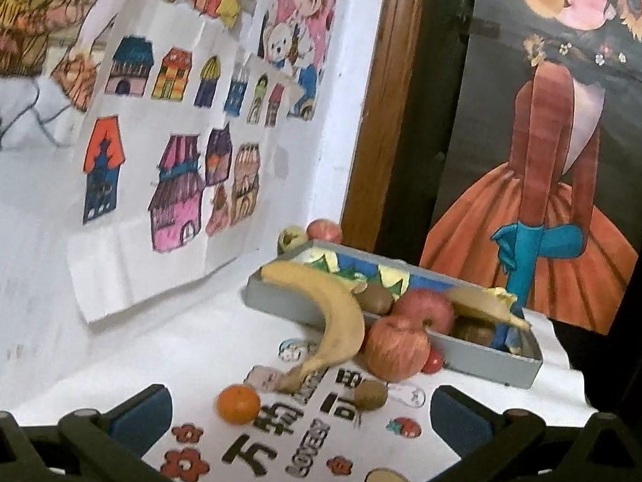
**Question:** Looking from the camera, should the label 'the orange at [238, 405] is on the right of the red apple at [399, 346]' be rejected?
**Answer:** yes

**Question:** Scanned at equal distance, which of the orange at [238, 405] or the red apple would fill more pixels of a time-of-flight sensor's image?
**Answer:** the red apple

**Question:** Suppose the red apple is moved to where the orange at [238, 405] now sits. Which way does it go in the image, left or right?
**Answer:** left

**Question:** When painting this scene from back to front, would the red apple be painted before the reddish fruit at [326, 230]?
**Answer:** no

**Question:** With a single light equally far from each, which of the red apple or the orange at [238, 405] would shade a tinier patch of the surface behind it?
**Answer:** the orange

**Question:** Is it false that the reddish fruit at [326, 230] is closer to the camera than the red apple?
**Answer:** yes

